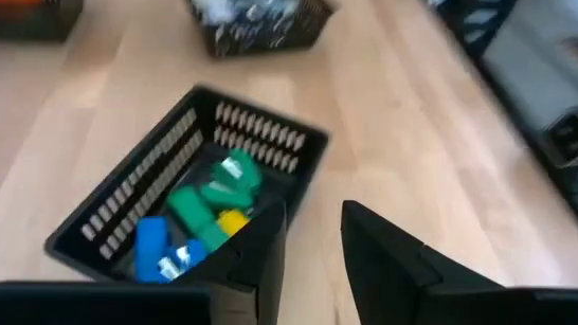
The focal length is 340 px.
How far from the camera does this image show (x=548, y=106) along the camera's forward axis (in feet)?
1.290

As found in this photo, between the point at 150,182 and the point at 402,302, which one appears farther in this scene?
the point at 150,182

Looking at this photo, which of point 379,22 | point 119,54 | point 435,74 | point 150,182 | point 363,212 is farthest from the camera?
point 379,22

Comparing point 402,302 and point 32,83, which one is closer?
point 402,302

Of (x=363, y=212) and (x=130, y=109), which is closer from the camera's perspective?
(x=363, y=212)

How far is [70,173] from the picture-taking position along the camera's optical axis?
0.264 metres

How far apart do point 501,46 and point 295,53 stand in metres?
0.306

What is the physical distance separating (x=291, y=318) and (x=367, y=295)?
157 millimetres

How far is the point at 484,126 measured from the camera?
0.370 m

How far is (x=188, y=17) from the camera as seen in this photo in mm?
423

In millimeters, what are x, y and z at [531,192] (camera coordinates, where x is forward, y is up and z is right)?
(320, -27, 225)

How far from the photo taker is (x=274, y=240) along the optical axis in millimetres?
77

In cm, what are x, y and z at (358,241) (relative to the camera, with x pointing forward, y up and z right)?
(8.8, -2.0, 1.8)

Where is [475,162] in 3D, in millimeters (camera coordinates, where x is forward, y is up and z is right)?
(334, 0, 180)

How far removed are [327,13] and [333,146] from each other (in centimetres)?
15.5

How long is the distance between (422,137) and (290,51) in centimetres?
18.0

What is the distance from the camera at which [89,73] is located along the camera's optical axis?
336 millimetres

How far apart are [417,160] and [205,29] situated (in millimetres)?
240

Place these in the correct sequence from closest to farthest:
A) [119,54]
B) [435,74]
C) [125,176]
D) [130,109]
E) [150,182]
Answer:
1. [125,176]
2. [150,182]
3. [130,109]
4. [119,54]
5. [435,74]

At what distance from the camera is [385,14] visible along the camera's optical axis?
0.497 m

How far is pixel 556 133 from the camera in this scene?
13.41 inches

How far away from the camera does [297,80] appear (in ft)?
1.226

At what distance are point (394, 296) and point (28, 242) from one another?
0.254m
